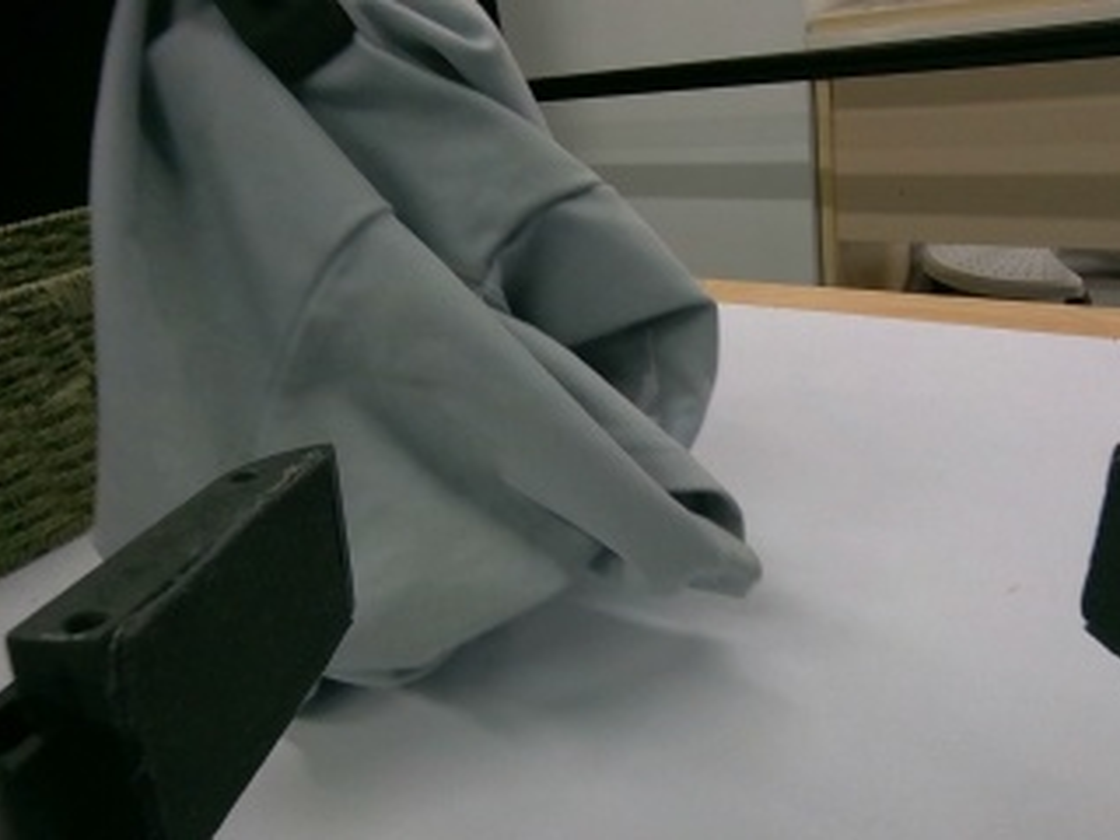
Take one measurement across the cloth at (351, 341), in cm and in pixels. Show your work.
Actual span ≈ 17.7 cm
Endpoints: (100, 344), (716, 337)
Apparent span = √((716 − 100)² + (344 − 337)²) = 616 px
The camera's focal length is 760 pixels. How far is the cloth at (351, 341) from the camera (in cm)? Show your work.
Depth = focal length × actual span / apparent span = 760 × 17.7 / 616 = 21.8 cm
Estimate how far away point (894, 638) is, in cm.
25.1
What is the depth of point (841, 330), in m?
0.47
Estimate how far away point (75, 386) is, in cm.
37.1
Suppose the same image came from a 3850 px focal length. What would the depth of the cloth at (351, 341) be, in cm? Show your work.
Depth = focal length × actual span / apparent span = 3850 × 17.7 / 616 = 110.6 cm
